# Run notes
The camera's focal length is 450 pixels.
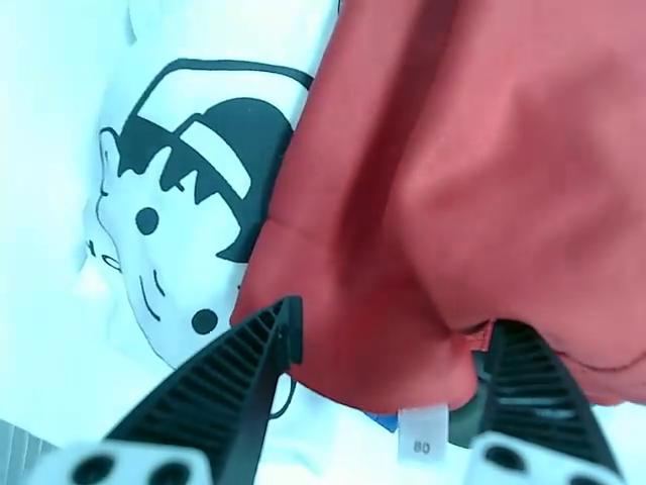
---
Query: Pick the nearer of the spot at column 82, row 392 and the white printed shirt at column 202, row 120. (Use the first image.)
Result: That's the white printed shirt at column 202, row 120.
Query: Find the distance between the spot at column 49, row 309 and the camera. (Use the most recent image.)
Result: Maybe 0.290 meters.
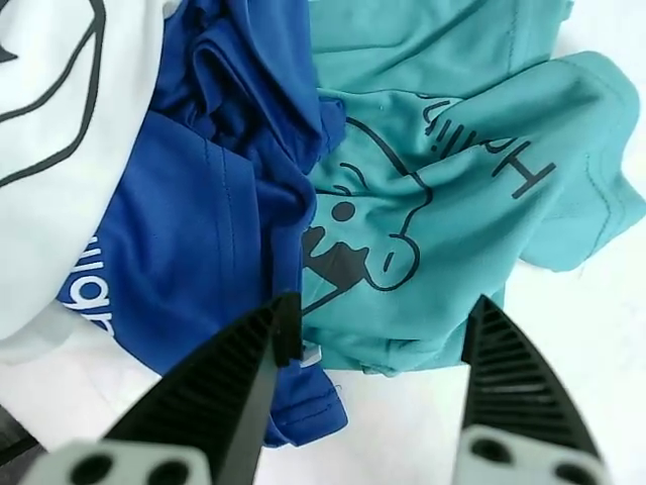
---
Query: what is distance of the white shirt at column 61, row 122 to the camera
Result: About 0.161 meters from the camera.
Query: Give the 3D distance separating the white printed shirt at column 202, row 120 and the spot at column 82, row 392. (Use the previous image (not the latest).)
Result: Estimated: 0.207 meters.
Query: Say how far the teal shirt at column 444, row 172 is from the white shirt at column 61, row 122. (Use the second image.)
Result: Around 0.148 meters, point to point.
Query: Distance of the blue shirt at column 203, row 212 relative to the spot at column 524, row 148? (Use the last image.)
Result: ~0.129 meters
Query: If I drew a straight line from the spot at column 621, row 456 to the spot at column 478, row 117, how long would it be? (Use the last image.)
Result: It comes to 0.169 meters.
